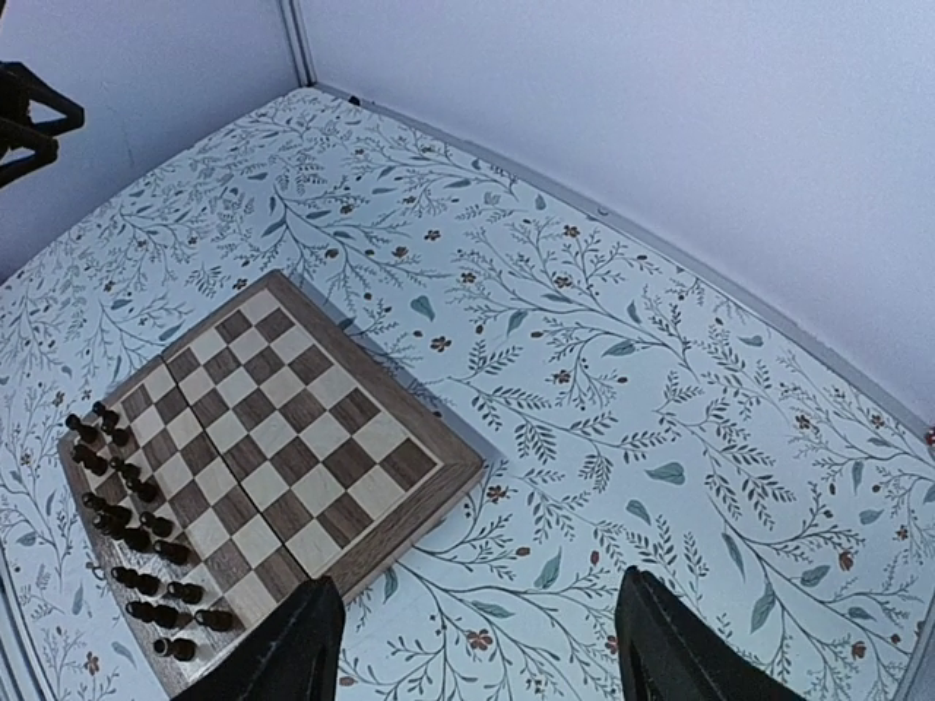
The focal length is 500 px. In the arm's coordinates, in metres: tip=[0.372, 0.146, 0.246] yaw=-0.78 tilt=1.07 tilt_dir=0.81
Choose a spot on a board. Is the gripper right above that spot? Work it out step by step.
Board: at (297, 466)
Going straight down, the gripper lands at: (491, 644)
Error right in the picture ≈ -0.136 m
Error up in the picture ≈ 0.120 m
Picture right, in the arm's axes = (cos(yaw), sin(yaw)) = (cos(-0.78), sin(-0.78)) = (0.711, -0.703)
Picture up, in the arm's axes = (-sin(yaw), cos(yaw)) = (0.703, 0.711)
Move = error right × picture right + error up × picture up = -0.136 × (0.711, -0.703) + 0.120 × (0.703, 0.711) = (-0.012, 0.181) m
Goal = tip + move = (0.372, 0.146) + (-0.012, 0.181) = (0.360, 0.327) m
Length of the move = √((-0.012)² + 0.181²) = 0.181 m
Lined up (within 0.02 m)? 0.181 ≥ 0.02, so no
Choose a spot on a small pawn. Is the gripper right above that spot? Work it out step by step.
Small pawn: at (89, 434)
Going straight down, the gripper lands at: (491, 644)
Error right in the picture ≈ -0.349 m
Error up in the picture ≈ 0.136 m
Picture right, in the arm's axes = (cos(yaw), sin(yaw)) = (cos(-0.78), sin(-0.78)) = (0.711, -0.703)
Picture up, in the arm's axes = (-sin(yaw), cos(yaw)) = (0.703, 0.711)
Move = error right × picture right + error up × picture up = -0.349 × (0.711, -0.703) + 0.136 × (0.703, 0.711) = (-0.153, 0.342) m
Goal = tip + move = (0.372, 0.146) + (-0.153, 0.342) = (0.219, 0.488) m
Length of the move = √((-0.153)² + 0.342²) = 0.375 m
Lined up (within 0.02 m)? 0.375 ≥ 0.02, so no
